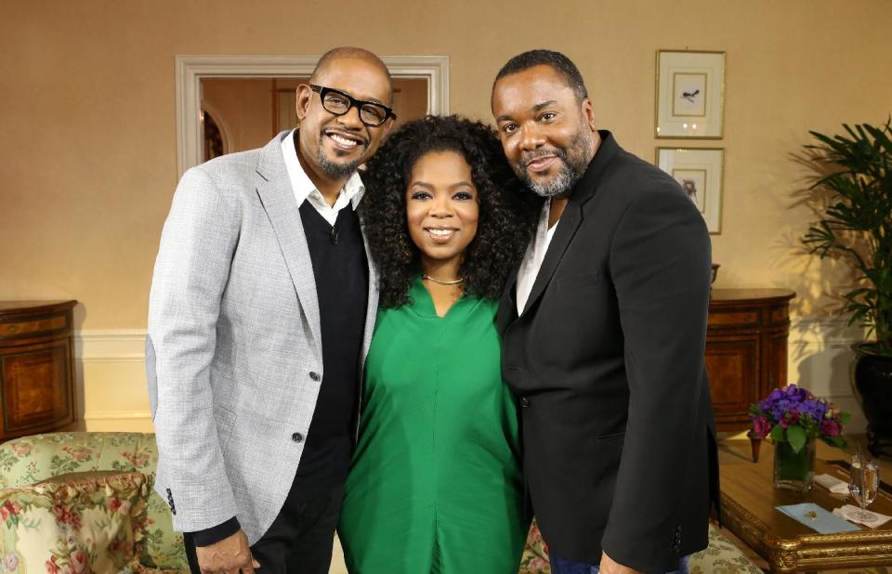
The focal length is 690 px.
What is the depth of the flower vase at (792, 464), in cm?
281.2
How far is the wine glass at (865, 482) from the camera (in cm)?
260.2
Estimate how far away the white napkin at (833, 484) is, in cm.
285.5
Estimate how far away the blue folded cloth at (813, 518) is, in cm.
254.9
